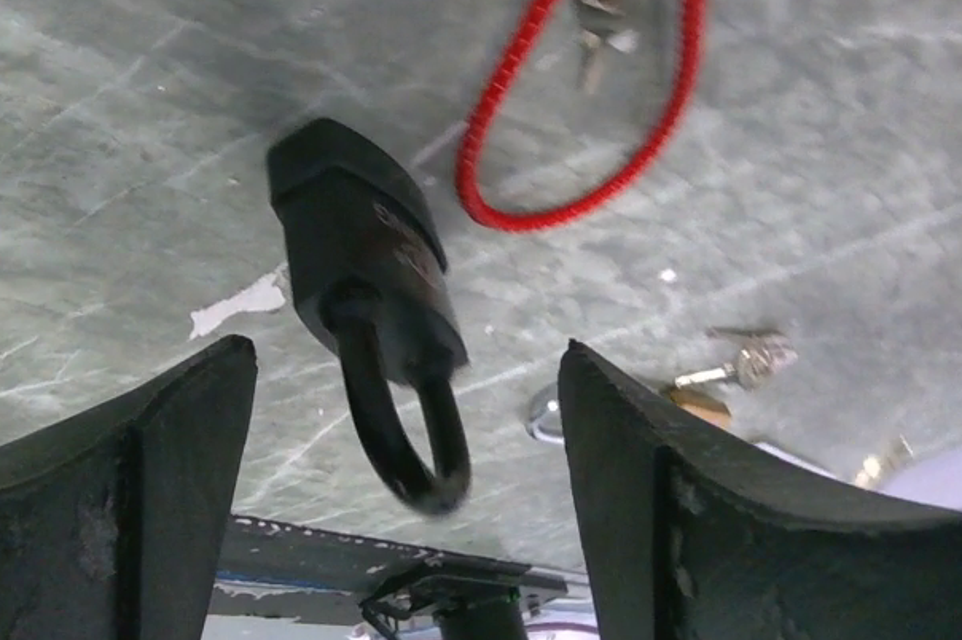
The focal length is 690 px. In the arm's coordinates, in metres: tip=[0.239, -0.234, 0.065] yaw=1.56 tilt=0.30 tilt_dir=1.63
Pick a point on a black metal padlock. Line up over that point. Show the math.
Black metal padlock: at (348, 201)
Spot straight below the gripper: (405, 350)
Offset right in the image ≈ -0.005 m
Offset up in the image ≈ 0.020 m
Image right, in the arm's axes = (cos(yaw), sin(yaw)) = (cos(1.56), sin(1.56)) = (0.011, 1.000)
Image up, in the arm's axes = (-sin(yaw), cos(yaw)) = (-1.000, 0.011)
Move = offset right × image right + offset up × image up = -0.005 × (0.011, 1.000) + 0.020 × (-1.000, 0.011) = (-0.020, -0.005) m
Goal = tip + move = (0.239, -0.234) + (-0.020, -0.005) = (0.219, -0.239) m
Distance to move = √((-0.020)² + (-0.005)²) = 0.021 m
Already lined up (within 0.02 m)? 0.021 ≥ 0.02, so no
